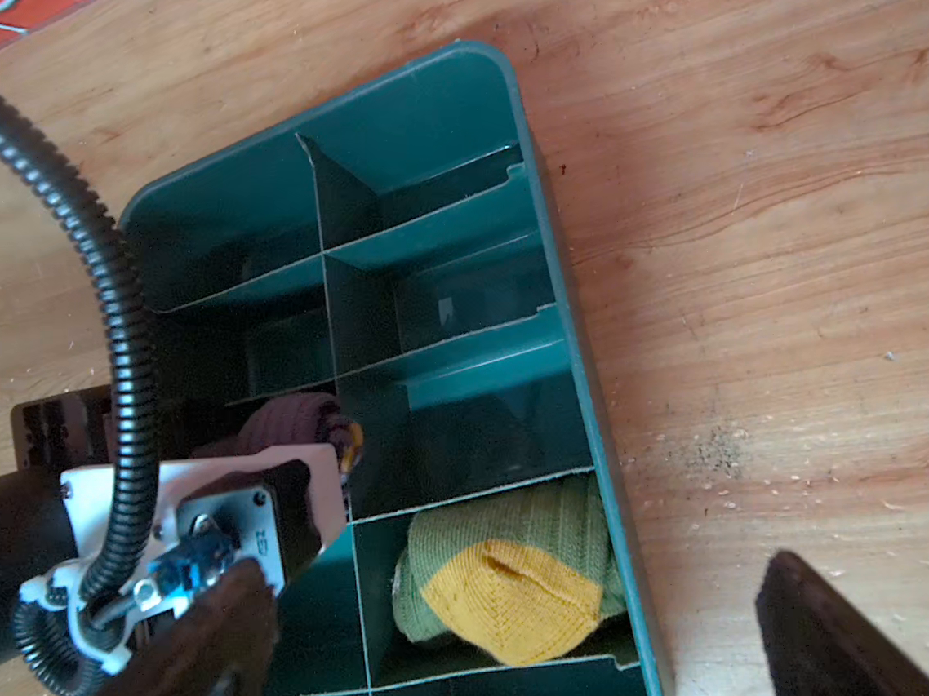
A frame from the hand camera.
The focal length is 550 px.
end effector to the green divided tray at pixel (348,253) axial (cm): 19.1
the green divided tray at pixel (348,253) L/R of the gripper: left
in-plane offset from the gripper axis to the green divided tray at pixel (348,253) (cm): 8.2 left / 3.1 down
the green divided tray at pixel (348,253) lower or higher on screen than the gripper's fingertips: higher
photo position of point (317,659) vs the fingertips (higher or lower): lower
